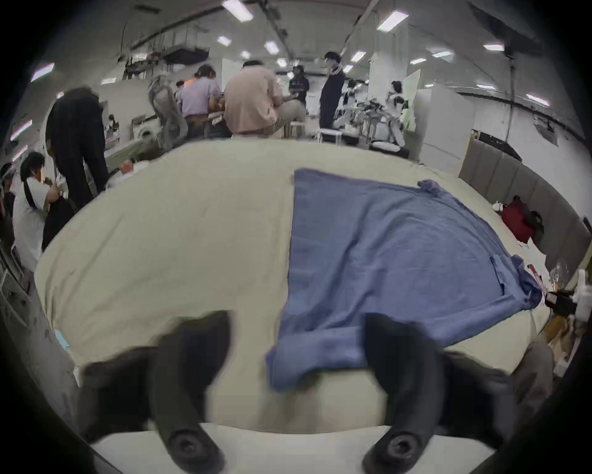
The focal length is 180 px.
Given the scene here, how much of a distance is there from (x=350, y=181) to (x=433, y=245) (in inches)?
10.34

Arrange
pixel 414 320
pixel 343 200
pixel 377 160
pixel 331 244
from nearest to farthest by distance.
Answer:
pixel 414 320 → pixel 331 244 → pixel 343 200 → pixel 377 160

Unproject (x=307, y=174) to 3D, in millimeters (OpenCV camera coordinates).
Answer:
(28, -158, 424)

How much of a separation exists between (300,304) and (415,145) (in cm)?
370.6

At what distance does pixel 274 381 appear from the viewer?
0.114m

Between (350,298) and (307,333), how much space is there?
61mm

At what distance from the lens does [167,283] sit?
174 mm

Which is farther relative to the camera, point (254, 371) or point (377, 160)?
point (377, 160)

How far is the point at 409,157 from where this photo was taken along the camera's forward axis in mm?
2753

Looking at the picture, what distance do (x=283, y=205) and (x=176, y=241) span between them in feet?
0.644

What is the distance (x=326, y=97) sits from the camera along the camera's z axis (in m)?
1.946

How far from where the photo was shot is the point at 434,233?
0.291m

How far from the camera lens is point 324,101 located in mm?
2005

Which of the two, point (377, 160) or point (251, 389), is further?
point (377, 160)

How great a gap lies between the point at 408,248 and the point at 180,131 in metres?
1.707

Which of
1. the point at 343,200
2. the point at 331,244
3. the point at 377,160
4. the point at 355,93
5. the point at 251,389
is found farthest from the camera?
the point at 355,93

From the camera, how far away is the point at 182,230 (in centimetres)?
25.0

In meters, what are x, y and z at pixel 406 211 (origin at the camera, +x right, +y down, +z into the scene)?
(0.242, -0.057, 0.336)

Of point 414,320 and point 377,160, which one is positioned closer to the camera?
point 414,320

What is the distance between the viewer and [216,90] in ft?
3.604

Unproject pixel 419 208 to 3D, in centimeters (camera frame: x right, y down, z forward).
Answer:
(31.0, -7.3, 36.9)

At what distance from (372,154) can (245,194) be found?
2.602ft

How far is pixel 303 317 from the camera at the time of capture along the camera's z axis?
6.33 inches
